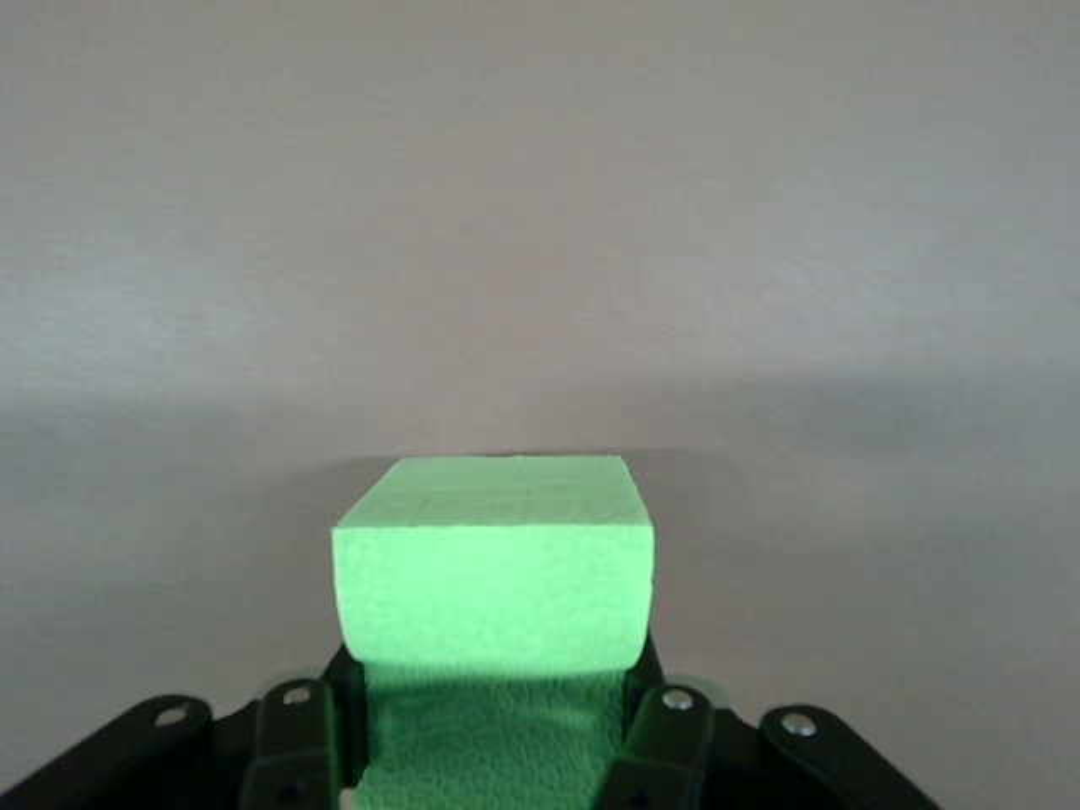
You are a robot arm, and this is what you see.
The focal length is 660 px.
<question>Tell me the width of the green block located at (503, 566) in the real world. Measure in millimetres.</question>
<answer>60 mm</answer>
